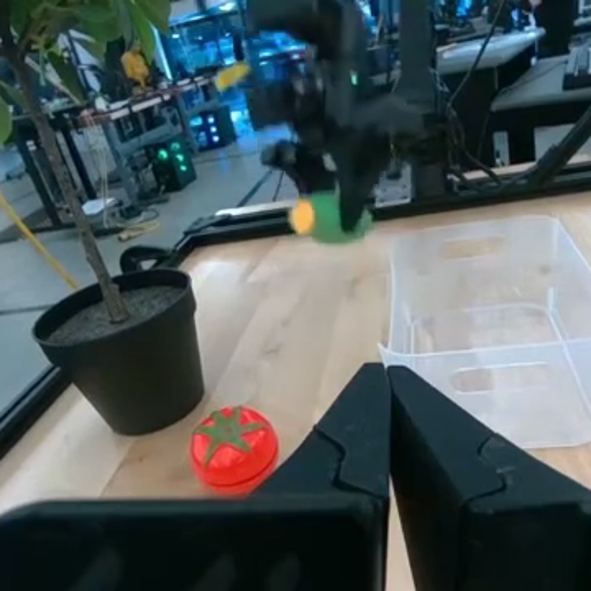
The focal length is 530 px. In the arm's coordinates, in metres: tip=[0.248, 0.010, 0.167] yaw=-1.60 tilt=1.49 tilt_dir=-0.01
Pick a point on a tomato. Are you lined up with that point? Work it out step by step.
Tomato: pixel (233, 450)
Where the gripper would land if lowered vertically: below the image
Gap right in the image: about -0.104 m
Gap up in the image: about 0.162 m
Image right, in the arm's axes = (cos(yaw), sin(yaw)) = (cos(-1.60), sin(-1.60)) = (-0.029, -1.000)
Image up, in the arm's axes = (-sin(yaw), cos(yaw)) = (1.000, -0.029)
Move = gap right * image right + gap up * image up = -0.104 * (-0.029, -1.000) + 0.162 * (1.000, -0.029) = (0.165, 0.099) m
Goal = tip + move = (0.248, 0.010) + (0.165, 0.099) = (0.413, 0.109) m
Distance to move = sqrt(0.165^2 + 0.099^2) = 0.192 m
Lined up (within 0.02 m)? 0.192 >= 0.02, so no
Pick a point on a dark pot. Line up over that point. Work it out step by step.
Dark pot: pixel (135, 371)
Where the gripper would land if lowered vertically: below the image
Gap right in the image: about -0.183 m
Gap up in the image: about 0.232 m
Image right, in the arm's axes = (cos(yaw), sin(yaw)) = (cos(-1.60), sin(-1.60)) = (-0.029, -1.000)
Image up, in the arm's axes = (-sin(yaw), cos(yaw)) = (1.000, -0.029)
Move = gap right * image right + gap up * image up = -0.183 * (-0.029, -1.000) + 0.232 * (1.000, -0.029) = (0.237, 0.176) m
Goal = tip + move = (0.248, 0.010) + (0.237, 0.176) = (0.485, 0.186) m
Distance to move = sqrt(0.237^2 + 0.176^2) = 0.295 m
Lined up to begin with (within 0.02 m)? 0.295 >= 0.02, so no
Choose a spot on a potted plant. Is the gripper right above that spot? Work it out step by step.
Potted plant: pixel (114, 334)
Where the gripper would land if lowered vertically: below the image
Gap right in the image: about -0.182 m
Gap up in the image: about 0.223 m
Image right, in the arm's axes = (cos(yaw), sin(yaw)) = (cos(-1.60), sin(-1.60)) = (-0.029, -1.000)
Image up, in the arm's axes = (-sin(yaw), cos(yaw)) = (1.000, -0.029)
Move = gap right * image right + gap up * image up = -0.182 * (-0.029, -1.000) + 0.223 * (1.000, -0.029) = (0.228, 0.176) m
Goal = tip + move = (0.248, 0.010) + (0.228, 0.176) = (0.476, 0.186) m
Distance to move = sqrt(0.228^2 + 0.176^2) = 0.288 m
Lined up (within 0.02 m)? 0.288 >= 0.02, so no
